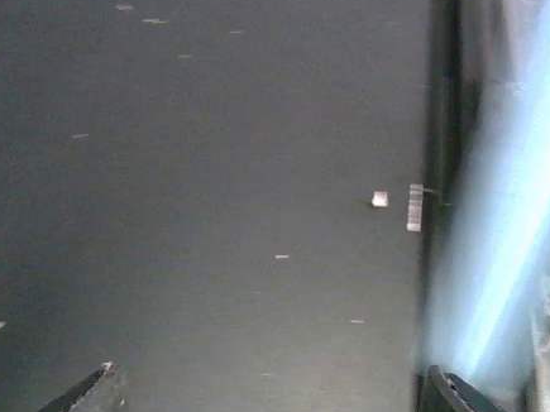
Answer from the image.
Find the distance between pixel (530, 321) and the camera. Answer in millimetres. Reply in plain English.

Measured from the camera, pixel (530, 321) is 353 millimeters away.

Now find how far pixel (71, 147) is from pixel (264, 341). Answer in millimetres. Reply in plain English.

The vector from pixel (264, 341) to pixel (71, 147) has a length of 162 millimeters.

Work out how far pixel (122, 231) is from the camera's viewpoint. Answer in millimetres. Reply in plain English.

The distance between the lens and pixel (122, 231) is 280 millimeters.

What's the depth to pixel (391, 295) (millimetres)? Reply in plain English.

The camera sees pixel (391, 295) at a depth of 324 millimeters.

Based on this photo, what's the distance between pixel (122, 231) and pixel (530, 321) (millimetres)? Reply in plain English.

The straight-line distance between pixel (122, 231) and pixel (530, 321) is 289 millimeters.

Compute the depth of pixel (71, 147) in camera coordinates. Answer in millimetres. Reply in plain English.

Pixel (71, 147) is at a depth of 296 millimeters.

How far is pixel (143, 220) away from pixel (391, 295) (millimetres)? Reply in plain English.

Pixel (143, 220) and pixel (391, 295) are 164 millimeters apart.

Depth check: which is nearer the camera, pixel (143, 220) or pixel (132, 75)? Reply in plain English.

Of pixel (132, 75) and pixel (143, 220), the one nearer the lens is pixel (143, 220).

